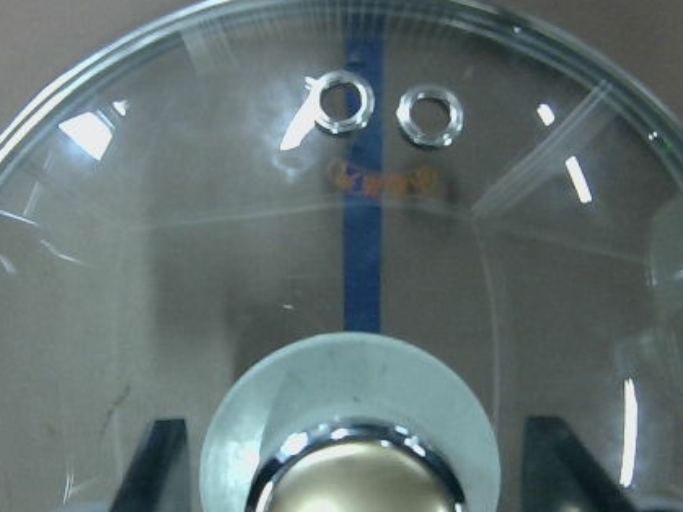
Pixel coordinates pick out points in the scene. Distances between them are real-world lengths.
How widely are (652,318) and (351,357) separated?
0.322ft

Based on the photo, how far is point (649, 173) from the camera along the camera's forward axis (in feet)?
0.70

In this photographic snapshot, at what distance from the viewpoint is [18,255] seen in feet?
0.68

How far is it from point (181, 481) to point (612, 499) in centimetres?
7.4

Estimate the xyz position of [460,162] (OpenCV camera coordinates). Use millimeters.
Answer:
(32, -26, 211)

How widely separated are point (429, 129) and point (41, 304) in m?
0.12

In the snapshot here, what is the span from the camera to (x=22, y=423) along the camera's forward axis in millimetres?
210

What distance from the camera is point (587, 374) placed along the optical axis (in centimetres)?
21.9

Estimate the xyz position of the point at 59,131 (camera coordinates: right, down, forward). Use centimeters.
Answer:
(-7.6, -3.4, 20.3)

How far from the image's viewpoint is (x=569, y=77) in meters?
0.21

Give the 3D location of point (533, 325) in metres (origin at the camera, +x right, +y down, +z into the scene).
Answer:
(0.054, 0.019, 0.216)

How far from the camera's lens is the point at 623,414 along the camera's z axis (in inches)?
8.69

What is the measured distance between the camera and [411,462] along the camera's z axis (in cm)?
14.4

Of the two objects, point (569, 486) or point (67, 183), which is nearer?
point (569, 486)

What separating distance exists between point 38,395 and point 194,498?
0.173ft

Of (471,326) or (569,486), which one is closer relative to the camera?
(569,486)

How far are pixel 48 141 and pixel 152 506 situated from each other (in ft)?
0.40

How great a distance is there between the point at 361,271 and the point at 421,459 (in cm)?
7.6

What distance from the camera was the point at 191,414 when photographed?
21.3 cm

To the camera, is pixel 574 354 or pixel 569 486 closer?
pixel 569 486

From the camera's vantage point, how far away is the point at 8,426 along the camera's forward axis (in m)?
0.21
